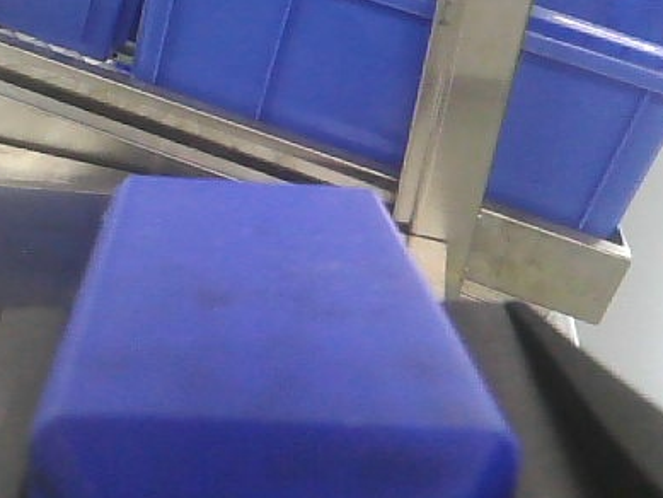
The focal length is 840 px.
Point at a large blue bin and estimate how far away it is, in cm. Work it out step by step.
Location: (265, 399)
Edges: (51, 373), (476, 373)
Size in pixels = 476 - 51 = 425 px
Actual size ≈ 3.9 cm
Depth = focal length · actual size / size in pixels = 840 · 3.9 / 425 = 7.7 cm
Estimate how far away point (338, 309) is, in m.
0.09
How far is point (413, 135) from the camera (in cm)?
64.6
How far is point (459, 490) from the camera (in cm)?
7.1
